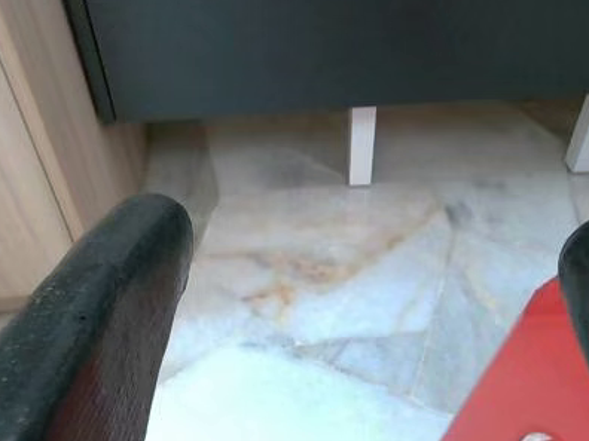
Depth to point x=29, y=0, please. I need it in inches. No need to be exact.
23

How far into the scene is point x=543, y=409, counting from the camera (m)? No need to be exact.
0.30

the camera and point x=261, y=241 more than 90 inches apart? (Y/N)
N

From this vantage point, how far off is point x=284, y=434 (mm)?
720

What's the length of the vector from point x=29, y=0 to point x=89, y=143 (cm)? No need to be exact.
20

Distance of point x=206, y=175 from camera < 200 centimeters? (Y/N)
Y

